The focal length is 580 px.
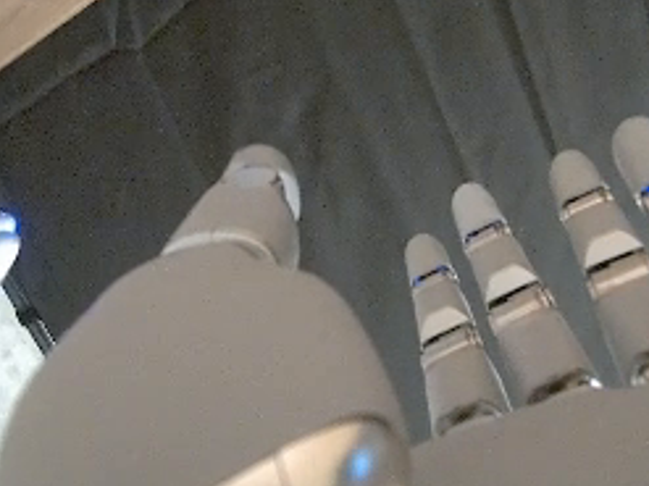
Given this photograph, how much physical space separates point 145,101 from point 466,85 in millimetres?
377

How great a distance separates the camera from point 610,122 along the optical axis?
1.656 feet

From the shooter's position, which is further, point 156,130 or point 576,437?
point 156,130

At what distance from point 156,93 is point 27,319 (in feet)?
1.373

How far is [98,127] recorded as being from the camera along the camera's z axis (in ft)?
2.468

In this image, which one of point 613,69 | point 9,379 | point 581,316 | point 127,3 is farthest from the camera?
point 9,379

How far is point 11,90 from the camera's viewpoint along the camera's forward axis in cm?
79.2

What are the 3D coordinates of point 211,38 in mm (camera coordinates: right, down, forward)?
(-116, -202, 653)

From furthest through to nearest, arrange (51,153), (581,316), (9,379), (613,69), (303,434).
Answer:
1. (9,379)
2. (51,153)
3. (581,316)
4. (613,69)
5. (303,434)

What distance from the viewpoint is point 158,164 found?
73.1 cm

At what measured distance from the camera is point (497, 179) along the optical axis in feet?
1.850

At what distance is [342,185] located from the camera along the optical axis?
2.093 feet

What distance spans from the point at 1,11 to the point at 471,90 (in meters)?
0.467

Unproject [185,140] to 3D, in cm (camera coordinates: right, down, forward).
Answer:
(-15.6, -10.9, 70.6)

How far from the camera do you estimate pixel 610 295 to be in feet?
0.354

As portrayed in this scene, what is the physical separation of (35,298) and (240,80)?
462 millimetres

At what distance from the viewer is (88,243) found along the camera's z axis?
32.16 inches

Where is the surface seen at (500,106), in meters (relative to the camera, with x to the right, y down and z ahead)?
(0.171, -0.120, 0.543)

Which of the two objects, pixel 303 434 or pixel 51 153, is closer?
pixel 303 434

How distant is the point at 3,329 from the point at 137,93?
0.470 meters

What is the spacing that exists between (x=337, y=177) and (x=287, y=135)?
69 millimetres

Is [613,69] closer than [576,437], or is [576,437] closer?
[576,437]

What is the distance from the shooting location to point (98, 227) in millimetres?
801
